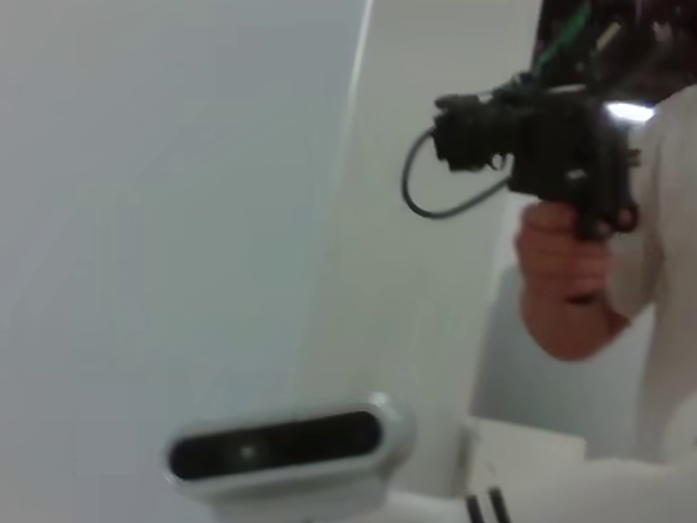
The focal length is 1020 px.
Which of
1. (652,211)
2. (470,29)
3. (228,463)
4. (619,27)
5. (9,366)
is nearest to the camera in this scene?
(228,463)

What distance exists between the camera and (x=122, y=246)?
0.787 meters

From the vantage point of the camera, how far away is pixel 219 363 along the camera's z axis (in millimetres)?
784

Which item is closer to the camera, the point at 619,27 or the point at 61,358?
the point at 61,358

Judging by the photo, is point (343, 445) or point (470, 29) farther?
point (470, 29)

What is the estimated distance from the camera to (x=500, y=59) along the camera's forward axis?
1.985m

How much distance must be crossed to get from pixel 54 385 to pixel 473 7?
4.684ft

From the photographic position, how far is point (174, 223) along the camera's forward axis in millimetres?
794

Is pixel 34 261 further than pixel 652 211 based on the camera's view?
No

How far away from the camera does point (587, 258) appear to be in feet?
2.449

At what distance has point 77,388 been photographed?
0.768 metres

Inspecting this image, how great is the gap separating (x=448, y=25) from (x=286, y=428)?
173.9cm

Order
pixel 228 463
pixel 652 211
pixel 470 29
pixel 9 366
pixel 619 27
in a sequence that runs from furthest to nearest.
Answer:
1. pixel 470 29
2. pixel 619 27
3. pixel 652 211
4. pixel 9 366
5. pixel 228 463

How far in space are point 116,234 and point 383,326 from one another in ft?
3.595

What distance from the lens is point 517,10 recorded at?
2005 millimetres

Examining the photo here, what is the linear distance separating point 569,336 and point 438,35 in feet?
3.640

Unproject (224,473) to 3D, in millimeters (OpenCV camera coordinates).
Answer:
(-39, 67, 319)

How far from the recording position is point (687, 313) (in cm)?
98.3

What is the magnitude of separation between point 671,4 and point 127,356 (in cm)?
78.6

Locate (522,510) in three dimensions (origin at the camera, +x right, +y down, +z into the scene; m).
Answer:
(0.082, 0.118, 0.485)

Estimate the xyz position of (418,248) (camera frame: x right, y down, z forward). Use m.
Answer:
(0.129, -0.024, 1.884)

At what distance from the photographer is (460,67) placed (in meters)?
1.965

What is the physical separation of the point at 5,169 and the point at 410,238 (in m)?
1.162
